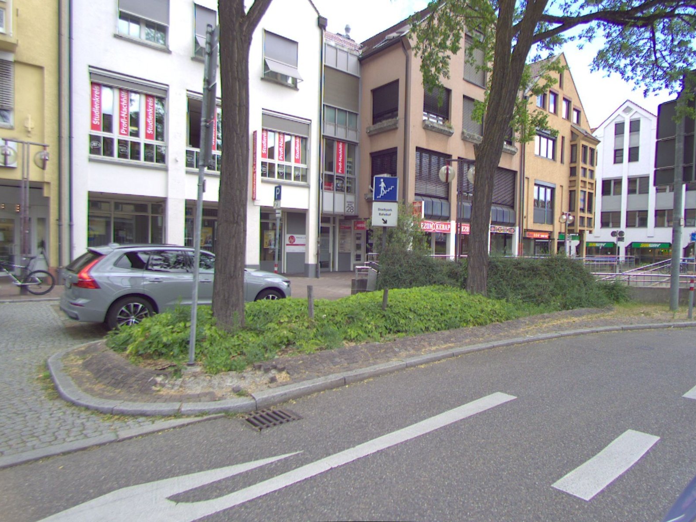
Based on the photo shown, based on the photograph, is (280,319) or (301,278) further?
(301,278)

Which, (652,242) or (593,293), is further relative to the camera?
(652,242)

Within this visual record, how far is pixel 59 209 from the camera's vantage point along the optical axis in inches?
561

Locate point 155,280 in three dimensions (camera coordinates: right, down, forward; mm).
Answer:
(-3619, 357, 8345)

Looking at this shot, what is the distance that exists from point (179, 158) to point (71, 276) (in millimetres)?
9709

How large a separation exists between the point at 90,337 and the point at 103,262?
1327 mm

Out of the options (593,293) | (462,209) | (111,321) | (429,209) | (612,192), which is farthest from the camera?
(612,192)

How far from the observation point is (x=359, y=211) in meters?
23.7

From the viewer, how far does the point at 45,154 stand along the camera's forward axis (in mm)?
12192

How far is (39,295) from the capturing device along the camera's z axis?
39.9 feet

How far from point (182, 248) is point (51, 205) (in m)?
8.30

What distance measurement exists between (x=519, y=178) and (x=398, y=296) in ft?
71.0

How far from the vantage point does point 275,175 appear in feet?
76.7

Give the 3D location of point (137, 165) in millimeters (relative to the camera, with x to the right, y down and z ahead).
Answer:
(-7516, -3284, 15792)

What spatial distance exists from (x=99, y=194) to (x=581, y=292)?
16.6 m

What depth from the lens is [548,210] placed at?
29.4m

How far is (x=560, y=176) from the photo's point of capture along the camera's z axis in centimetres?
2997

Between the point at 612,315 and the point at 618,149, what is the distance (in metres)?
43.1

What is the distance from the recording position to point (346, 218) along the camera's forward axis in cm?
2488

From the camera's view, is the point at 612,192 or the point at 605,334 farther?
the point at 612,192

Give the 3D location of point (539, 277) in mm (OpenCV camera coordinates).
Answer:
(5358, 439, 11813)

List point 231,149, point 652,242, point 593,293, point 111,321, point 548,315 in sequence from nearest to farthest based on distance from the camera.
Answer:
1. point 231,149
2. point 111,321
3. point 548,315
4. point 593,293
5. point 652,242

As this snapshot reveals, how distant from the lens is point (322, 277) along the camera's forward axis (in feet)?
67.2
